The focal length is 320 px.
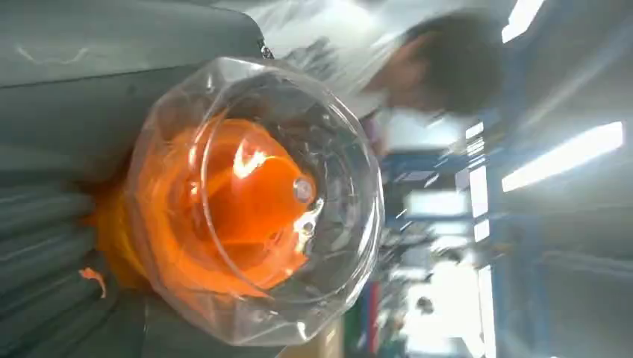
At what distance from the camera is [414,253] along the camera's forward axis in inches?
122.02

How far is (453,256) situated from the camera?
10.078ft

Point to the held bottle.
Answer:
[254, 201]
